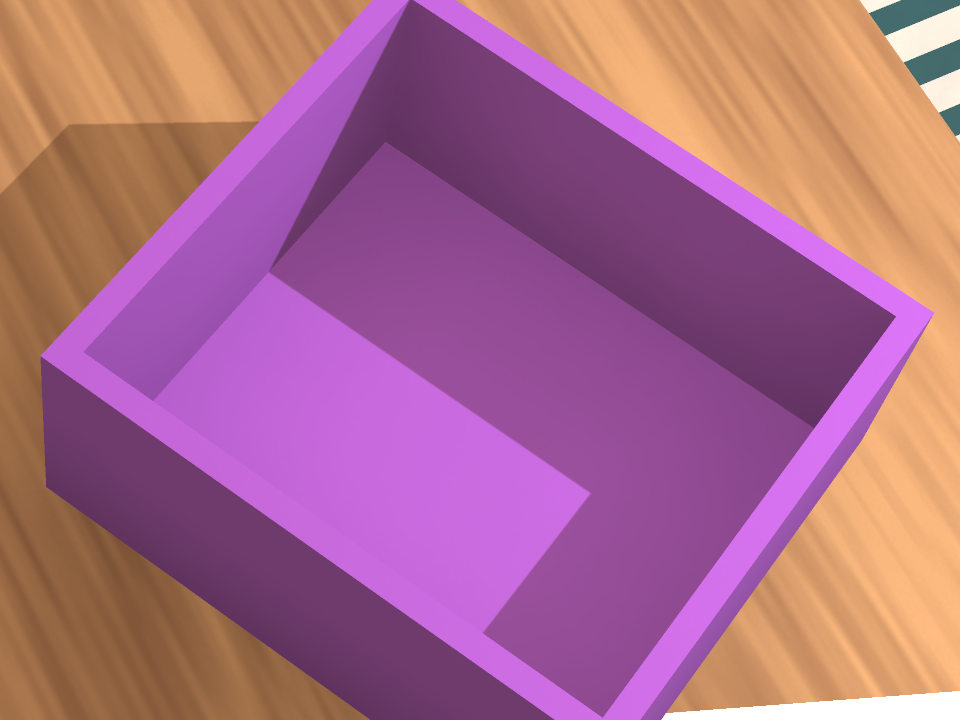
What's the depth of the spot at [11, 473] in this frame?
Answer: 56.2 cm
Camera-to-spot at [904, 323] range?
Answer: 53.7 cm
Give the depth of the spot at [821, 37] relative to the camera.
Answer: 64.3 cm
